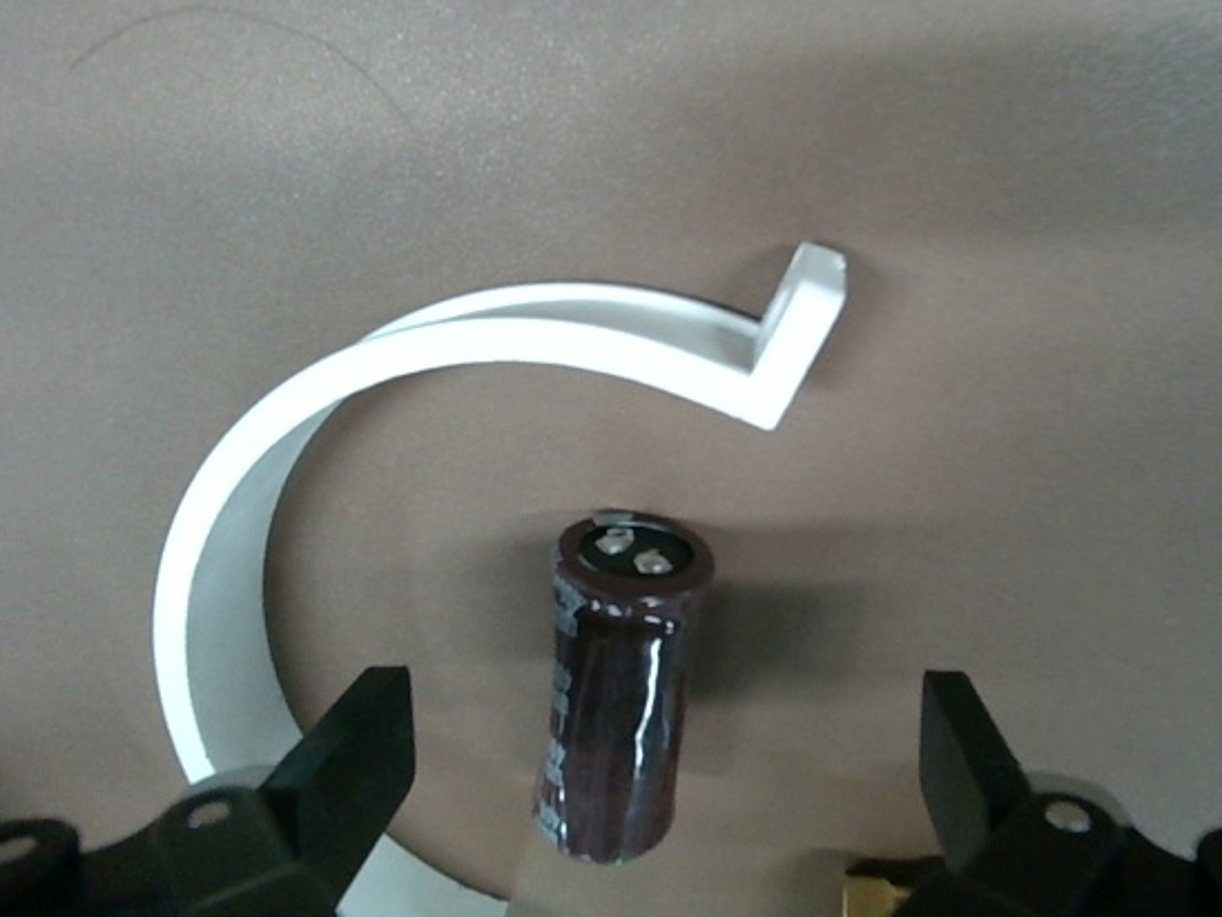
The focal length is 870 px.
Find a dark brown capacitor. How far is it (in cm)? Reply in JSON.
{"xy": [625, 688], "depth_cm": 15.3}
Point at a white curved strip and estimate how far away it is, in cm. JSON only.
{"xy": [449, 342], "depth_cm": 13.8}
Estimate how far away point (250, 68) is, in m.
0.152
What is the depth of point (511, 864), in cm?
20.5
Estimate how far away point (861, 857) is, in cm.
19.5
